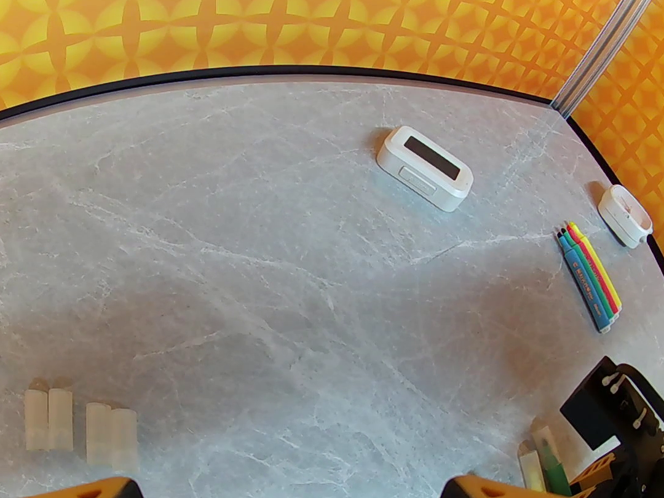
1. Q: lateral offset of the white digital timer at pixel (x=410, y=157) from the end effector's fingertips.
Right: 131 mm.
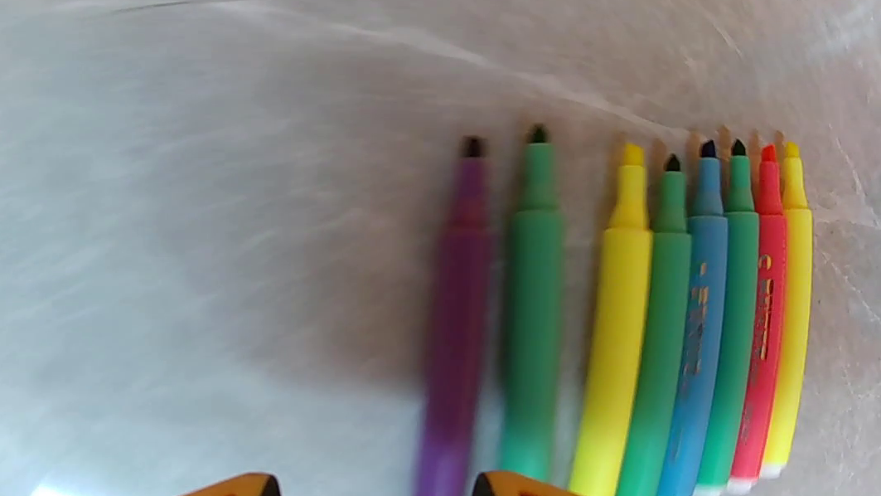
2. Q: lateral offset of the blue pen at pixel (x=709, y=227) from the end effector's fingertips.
Right: 103 mm.
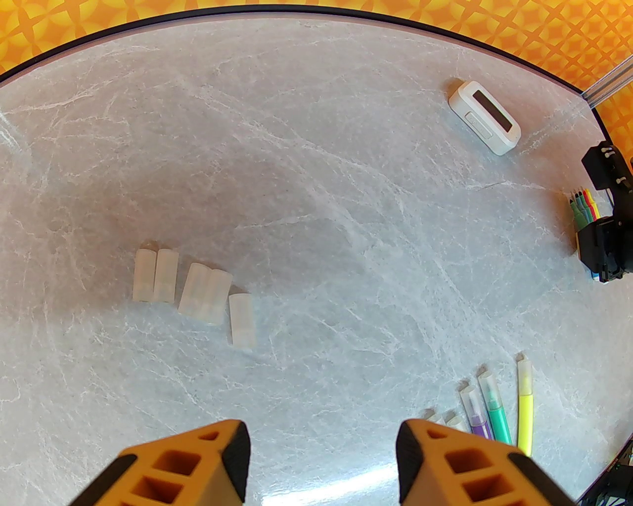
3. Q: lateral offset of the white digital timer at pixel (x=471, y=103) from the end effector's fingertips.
Right: 184 mm.
